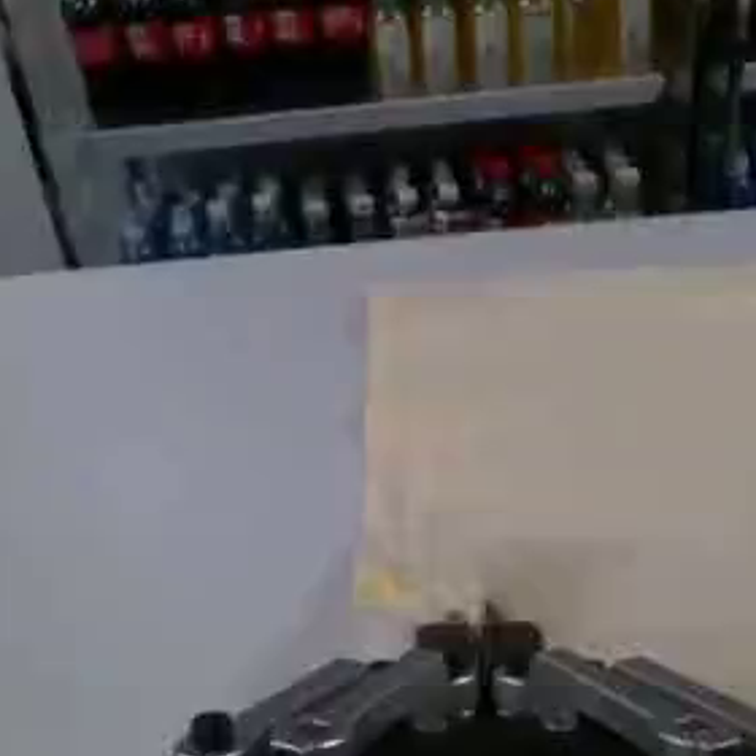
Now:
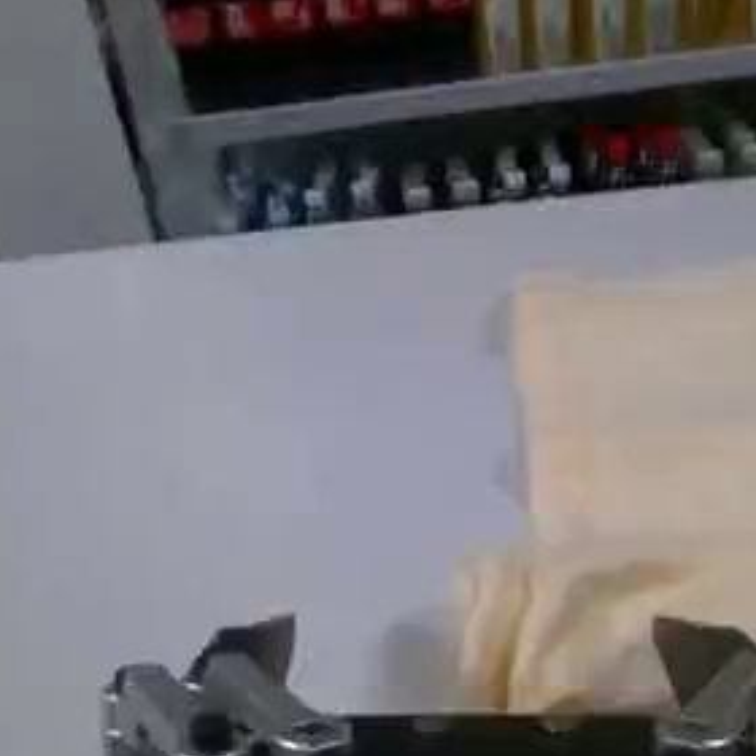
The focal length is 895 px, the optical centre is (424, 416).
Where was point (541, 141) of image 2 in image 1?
[432, 160]
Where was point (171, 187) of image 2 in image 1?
[79, 198]
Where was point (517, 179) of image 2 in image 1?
[408, 196]
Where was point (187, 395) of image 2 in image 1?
[81, 412]
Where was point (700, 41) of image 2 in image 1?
[575, 74]
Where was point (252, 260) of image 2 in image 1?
[143, 289]
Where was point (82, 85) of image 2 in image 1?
out of view
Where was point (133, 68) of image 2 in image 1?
[40, 83]
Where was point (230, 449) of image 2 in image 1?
[116, 458]
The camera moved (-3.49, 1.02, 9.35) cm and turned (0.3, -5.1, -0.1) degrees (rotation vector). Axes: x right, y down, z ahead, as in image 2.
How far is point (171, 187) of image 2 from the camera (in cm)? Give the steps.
Match in image 1: (79, 198)
Lens distortion: small
Without the rotation = (79, 198) rotated by (-0.3, 5.1, 0.1) degrees = (168, 209)
Parallax in y = 209 - 187 = 22 px
Pixels from centre = 209 - 416 = -207 px
Depth = (focal length · move down - pixels from centre · move ahead) / parallax = (895 · 1.02 - (-207) · 9.35) / 22 = (912.9 - (-1935.45)) / 22 = 2848.35 / 22 = 129.5 cm
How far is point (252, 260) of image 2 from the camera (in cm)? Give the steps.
Match in image 1: (143, 289)
Lens distortion: small
Without the rotation = (143, 289) rotated by (-0.3, 5.1, 0.1) degrees = (229, 296)
Parallax in y = 296 - 260 = 36 px
Pixels from centre = 296 - 416 = -120 px
Depth = (focal length · move down - pixels from centre · move ahead) / parallax = (895 · 1.02 - (-120) · 9.35) / 36 = (912.9 - (-1122)) / 36 = 2034.9 / 36 = 56.5 cm
